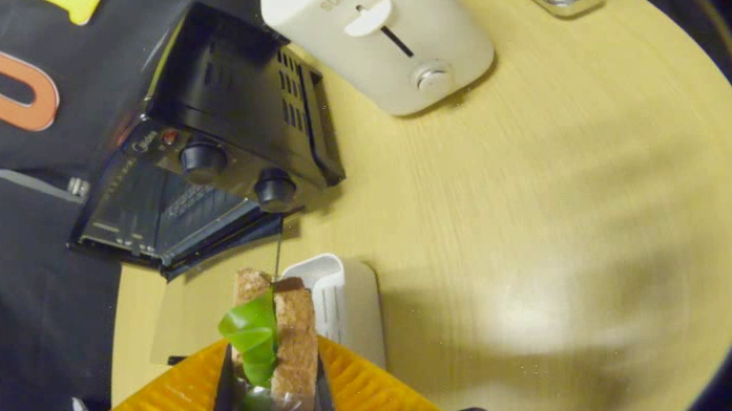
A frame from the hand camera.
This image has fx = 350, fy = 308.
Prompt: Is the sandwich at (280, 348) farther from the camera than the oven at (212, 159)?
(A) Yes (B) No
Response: (B)

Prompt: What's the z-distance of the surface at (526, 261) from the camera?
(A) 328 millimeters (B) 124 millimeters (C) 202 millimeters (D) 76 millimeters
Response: (C)

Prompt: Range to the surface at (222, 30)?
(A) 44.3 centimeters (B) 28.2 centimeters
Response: (B)

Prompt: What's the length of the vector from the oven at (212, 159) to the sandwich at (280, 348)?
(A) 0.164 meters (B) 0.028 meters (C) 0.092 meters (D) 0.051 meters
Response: (A)

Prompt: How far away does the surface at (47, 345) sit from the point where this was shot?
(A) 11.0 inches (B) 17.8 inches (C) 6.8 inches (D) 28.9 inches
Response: (D)

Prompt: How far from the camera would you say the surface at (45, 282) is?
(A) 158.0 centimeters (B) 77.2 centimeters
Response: (B)

